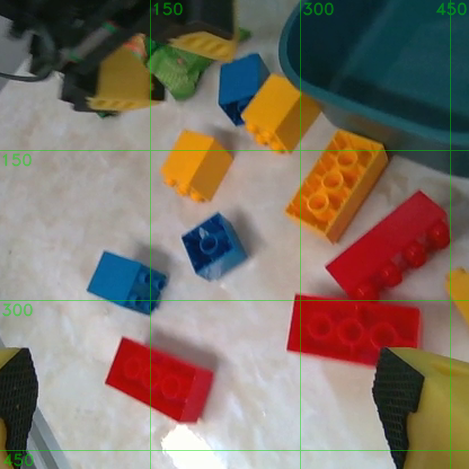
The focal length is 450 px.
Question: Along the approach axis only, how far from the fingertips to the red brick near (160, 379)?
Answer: 12.7 centimeters

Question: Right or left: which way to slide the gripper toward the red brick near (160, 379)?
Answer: left

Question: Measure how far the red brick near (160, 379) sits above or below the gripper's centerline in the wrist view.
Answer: down: 14.1 centimeters

